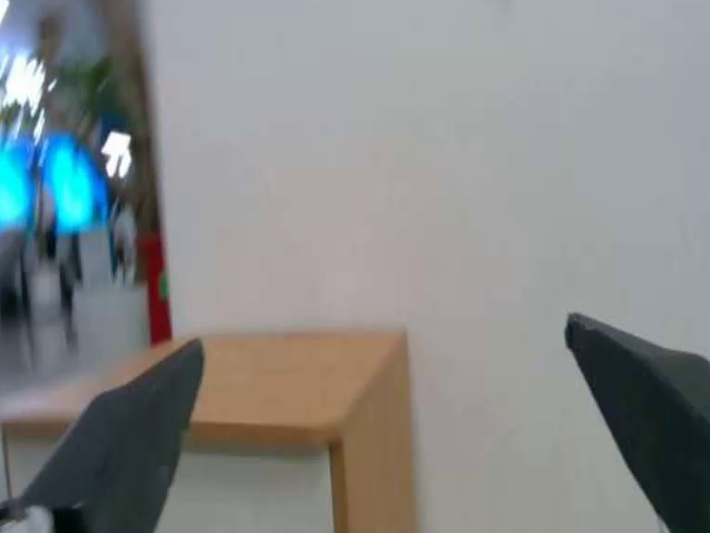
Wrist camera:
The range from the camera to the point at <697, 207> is 62.0 centimetres.
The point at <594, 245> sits 65.0 centimetres from the camera.
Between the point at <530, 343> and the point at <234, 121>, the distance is 51.8 centimetres.
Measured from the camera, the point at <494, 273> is 67.9 centimetres away.
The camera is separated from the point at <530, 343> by 68.9 centimetres.
